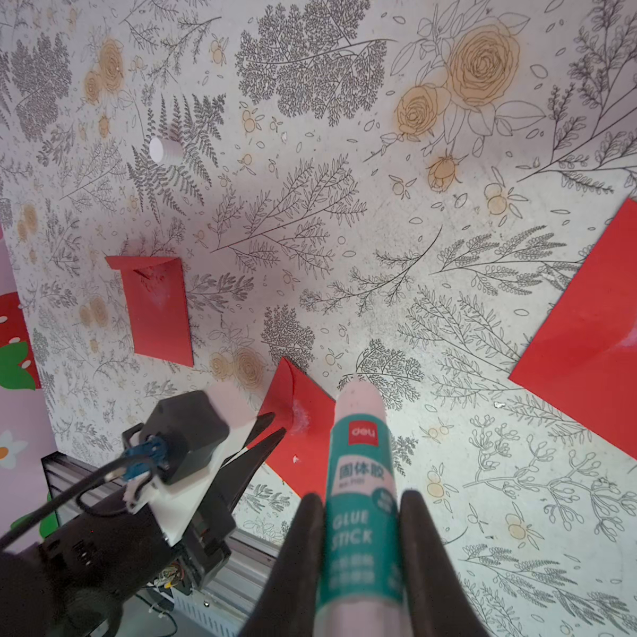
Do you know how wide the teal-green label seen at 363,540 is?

About 16 mm.

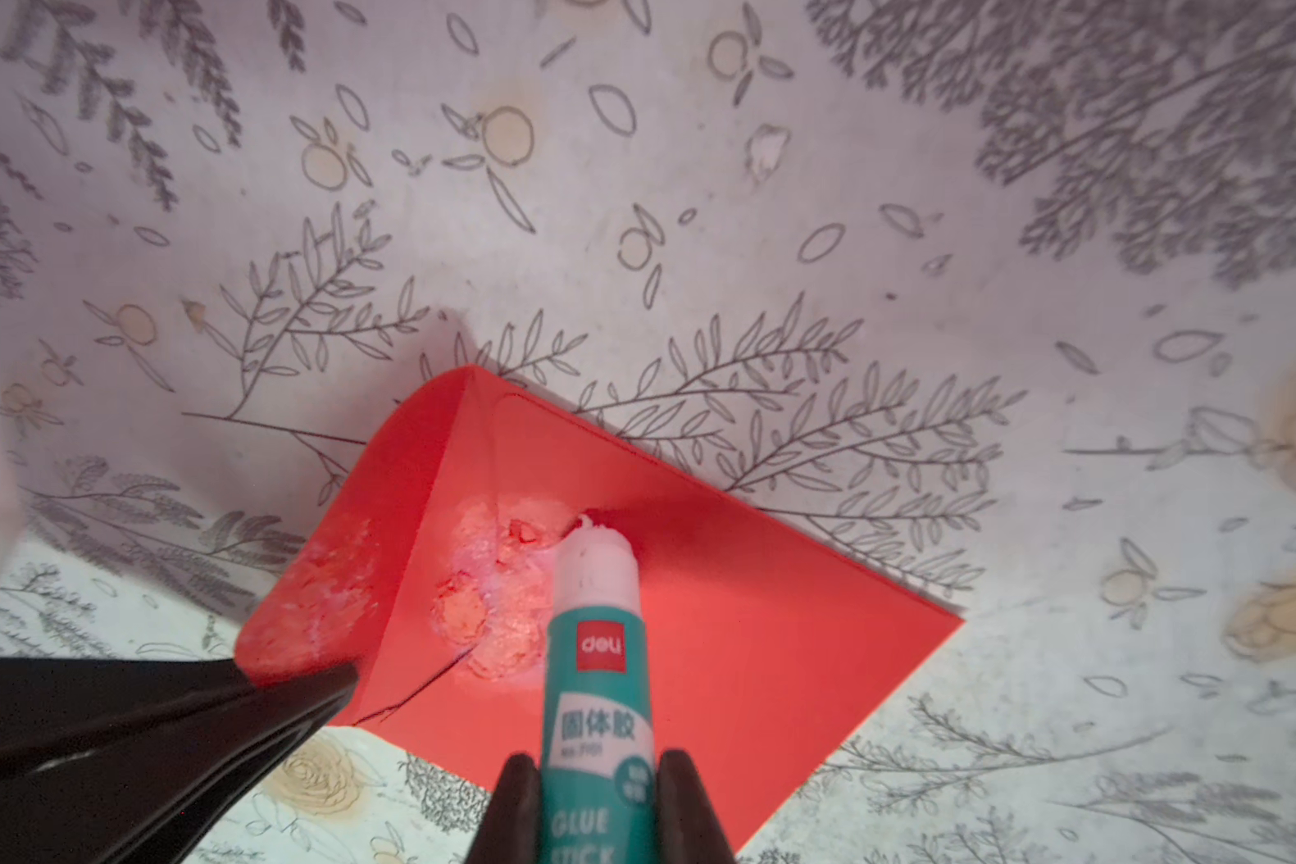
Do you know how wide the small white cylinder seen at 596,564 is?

About 17 mm.

